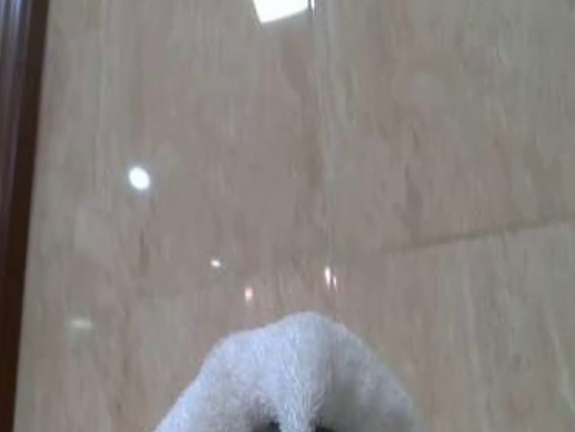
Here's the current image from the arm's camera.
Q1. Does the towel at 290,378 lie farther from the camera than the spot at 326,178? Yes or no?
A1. no

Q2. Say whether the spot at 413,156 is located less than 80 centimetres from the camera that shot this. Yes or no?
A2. yes

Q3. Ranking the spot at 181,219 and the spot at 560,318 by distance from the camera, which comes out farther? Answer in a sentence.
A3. The spot at 181,219 sits farther back.

